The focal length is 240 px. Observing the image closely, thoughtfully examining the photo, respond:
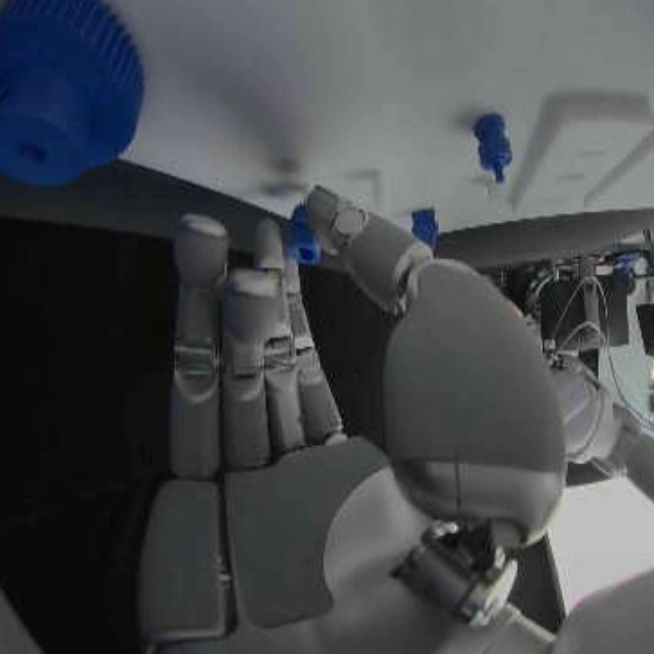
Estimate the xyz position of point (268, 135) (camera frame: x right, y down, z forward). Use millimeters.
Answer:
(-25, -62, 85)

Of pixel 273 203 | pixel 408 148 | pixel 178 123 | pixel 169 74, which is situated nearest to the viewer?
pixel 169 74

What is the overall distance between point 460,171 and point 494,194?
0.051 meters

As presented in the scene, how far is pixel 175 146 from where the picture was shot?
80mm

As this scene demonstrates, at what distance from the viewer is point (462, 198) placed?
0.147 meters

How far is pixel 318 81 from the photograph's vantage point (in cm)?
6.1

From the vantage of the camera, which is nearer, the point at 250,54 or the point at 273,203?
the point at 250,54

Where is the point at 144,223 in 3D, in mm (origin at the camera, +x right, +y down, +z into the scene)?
(-150, -63, 159)

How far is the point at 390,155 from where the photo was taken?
103 mm

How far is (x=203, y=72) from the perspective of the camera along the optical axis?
0.051 metres

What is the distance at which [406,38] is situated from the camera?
1.76 inches

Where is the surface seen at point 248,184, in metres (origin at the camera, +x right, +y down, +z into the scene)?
(-0.044, -0.062, 0.121)

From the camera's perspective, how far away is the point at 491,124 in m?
0.068

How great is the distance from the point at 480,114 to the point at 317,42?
0.224 feet

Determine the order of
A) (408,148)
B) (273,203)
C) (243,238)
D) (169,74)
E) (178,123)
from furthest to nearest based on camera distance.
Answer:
(243,238) > (273,203) > (408,148) > (178,123) > (169,74)

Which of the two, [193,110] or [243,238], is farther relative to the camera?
[243,238]

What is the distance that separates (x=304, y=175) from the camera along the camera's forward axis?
11.8 cm

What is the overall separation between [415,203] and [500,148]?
9.3cm

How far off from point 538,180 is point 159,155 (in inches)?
7.87

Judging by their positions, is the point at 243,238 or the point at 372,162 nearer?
the point at 372,162

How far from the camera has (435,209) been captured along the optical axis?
168 mm

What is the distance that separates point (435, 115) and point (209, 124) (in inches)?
3.48

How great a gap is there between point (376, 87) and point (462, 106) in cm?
3.6
